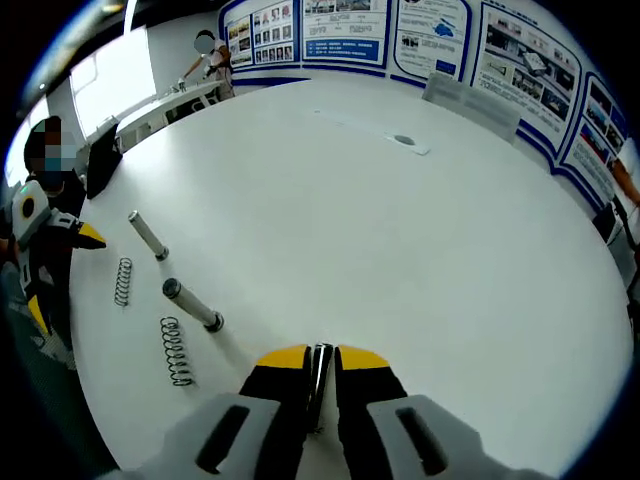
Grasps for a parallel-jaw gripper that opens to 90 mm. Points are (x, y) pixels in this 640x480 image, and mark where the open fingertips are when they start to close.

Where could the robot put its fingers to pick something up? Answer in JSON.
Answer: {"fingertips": [[181, 328], [209, 287]]}

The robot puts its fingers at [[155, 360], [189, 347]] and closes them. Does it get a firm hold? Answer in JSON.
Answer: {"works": true}

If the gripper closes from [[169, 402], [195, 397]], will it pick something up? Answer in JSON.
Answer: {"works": false, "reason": "misses"}

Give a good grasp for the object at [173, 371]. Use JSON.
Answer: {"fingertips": [[158, 355], [184, 350]]}

